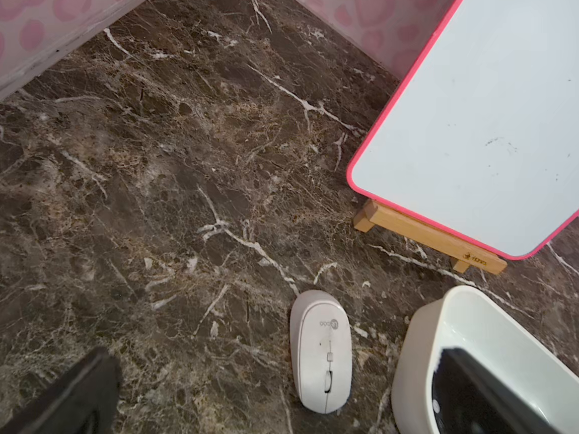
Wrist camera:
Query: Looking at this frame, how far are the fingertips from the wooden easel? Reply in plain English.
Result: The gap between the jaw tips and the wooden easel is about 29.4 centimeters.
Query: How far sideways must you move the gripper to be aligned with the white mouse seen at (320,341)? Reply in plain English.
Result: The TCP must translate sideways to align with the white mouse seen at (320,341), by 3.9 centimeters right.
Query: How far past the fingertips, in the pointing direction, is the white mouse seen at (320,341)? Reply in plain English.
Result: Along the gripper's pointing direction, the white mouse seen at (320,341) lies ahead of the fingertips by 14.8 centimeters.
